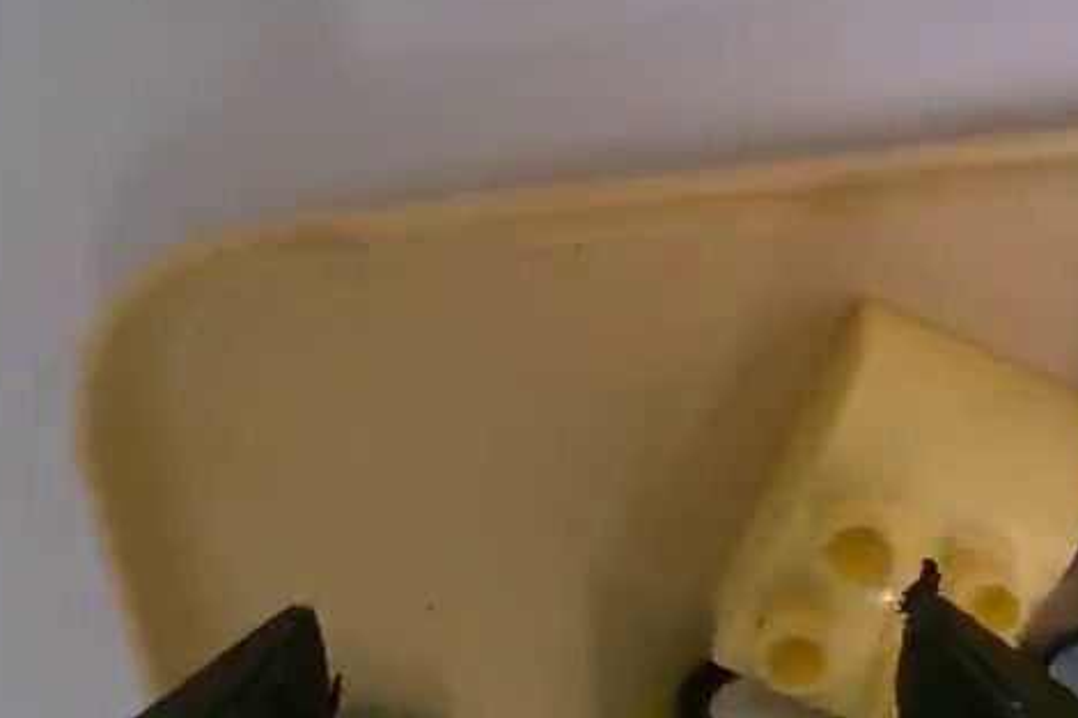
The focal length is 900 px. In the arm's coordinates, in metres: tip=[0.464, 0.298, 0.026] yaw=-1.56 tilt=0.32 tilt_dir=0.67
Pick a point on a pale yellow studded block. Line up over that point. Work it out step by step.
Pale yellow studded block: at (943, 453)
Going straight down, the gripper lands at: (668, 498)
Offset right in the image ≈ 0.037 m
Offset up in the image ≈ 0.014 m
Image right, in the arm's axes = (cos(yaw), sin(yaw)) = (cos(-1.56), sin(-1.56)) = (0.011, -1.000)
Image up, in the arm's axes = (-sin(yaw), cos(yaw)) = (1.000, 0.011)
Move = offset right × image right + offset up × image up = 0.037 × (0.011, -1.000) + 0.014 × (1.000, 0.011) = (0.014, -0.037) m
Target = tip + move = (0.464, 0.298) + (0.014, -0.037) = (0.478, 0.261) m
Length of the move = √(0.014² + (-0.037)²) = 0.040 m
Already lined up (within 0.02 m)? 0.040 ≥ 0.02, so no
